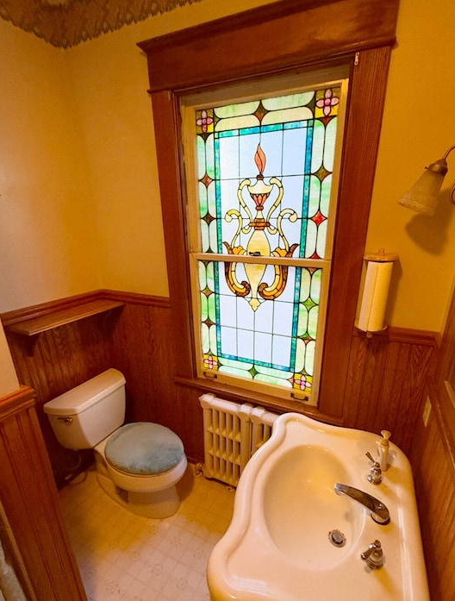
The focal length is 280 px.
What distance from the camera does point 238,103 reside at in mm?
1249

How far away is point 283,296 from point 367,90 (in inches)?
31.4

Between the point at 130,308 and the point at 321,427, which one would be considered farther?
the point at 130,308

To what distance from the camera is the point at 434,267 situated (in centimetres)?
100

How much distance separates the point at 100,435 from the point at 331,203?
5.58 feet

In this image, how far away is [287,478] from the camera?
3.01 ft

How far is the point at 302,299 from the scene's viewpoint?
50.8 inches

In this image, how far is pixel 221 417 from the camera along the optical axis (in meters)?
1.51

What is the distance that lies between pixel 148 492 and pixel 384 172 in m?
1.86

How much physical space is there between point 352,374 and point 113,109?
66.6 inches

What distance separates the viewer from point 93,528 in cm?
150

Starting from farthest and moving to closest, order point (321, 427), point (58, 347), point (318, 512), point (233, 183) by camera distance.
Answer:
point (58, 347), point (233, 183), point (321, 427), point (318, 512)

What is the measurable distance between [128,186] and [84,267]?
548 millimetres

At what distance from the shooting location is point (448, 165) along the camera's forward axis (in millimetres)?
921

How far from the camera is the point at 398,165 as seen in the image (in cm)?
98

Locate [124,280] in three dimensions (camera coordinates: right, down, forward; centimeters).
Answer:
(-60, -10, 172)

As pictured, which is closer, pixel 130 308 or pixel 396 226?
pixel 396 226

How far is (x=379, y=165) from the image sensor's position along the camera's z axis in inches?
39.5

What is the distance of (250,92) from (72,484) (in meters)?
2.36

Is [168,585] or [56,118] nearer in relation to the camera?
[168,585]

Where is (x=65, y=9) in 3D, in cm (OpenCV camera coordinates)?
(-74, -134, 146)

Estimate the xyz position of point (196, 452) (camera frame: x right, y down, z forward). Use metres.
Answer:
(-0.20, 1.00, 1.76)

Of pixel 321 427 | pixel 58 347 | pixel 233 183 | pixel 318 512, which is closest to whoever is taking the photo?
pixel 318 512
